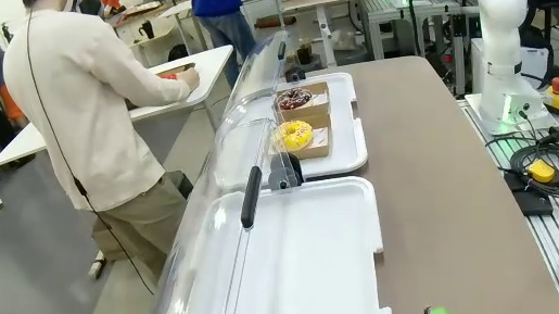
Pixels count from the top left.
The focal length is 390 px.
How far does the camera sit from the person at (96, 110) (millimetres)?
887

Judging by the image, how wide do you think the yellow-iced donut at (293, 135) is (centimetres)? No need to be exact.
6

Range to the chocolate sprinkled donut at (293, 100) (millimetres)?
940

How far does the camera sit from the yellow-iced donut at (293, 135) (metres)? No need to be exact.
0.83

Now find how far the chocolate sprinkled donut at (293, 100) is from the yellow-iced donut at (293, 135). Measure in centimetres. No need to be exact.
16

